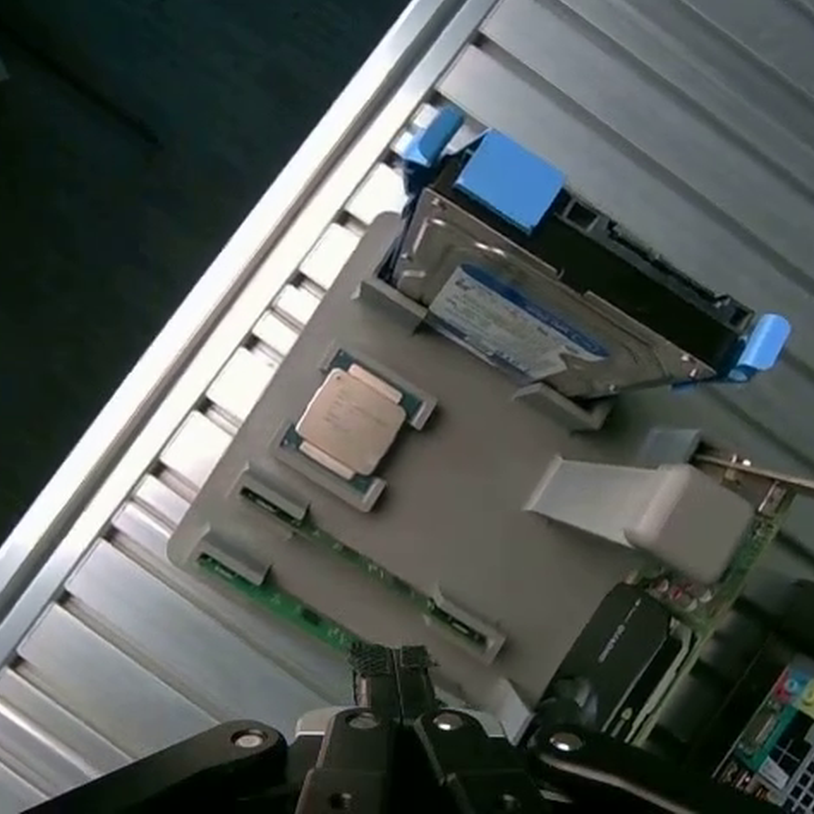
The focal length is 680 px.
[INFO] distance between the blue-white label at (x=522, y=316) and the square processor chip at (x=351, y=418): 109 millimetres
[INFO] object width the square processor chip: 44 millimetres
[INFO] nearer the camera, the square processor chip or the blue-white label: The blue-white label
